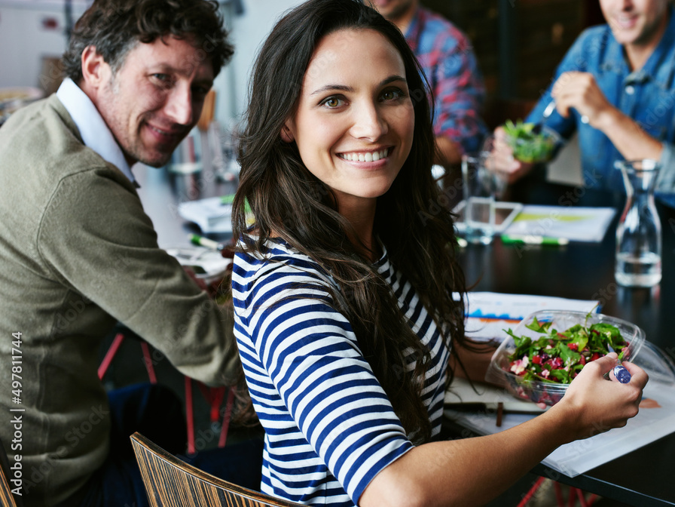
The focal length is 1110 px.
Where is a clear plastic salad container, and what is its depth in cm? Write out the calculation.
Location: (558, 324)
Opposite edges: (487, 380), (632, 323)
Size in the image = sqrt((632 - 487)^2 + (380 - 323)^2) = 156 px
Actual size: about 19.7 cm
Depth = focal length * actual size / size in the image = 1110 * 19.7 / 156 = 140.2 cm
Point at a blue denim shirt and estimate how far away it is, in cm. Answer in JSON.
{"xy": [663, 109], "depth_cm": 251.6}
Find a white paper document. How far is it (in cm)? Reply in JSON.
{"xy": [617, 440], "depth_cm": 132.6}
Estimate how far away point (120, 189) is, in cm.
156.0
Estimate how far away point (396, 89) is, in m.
1.316
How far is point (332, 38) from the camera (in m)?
1.286
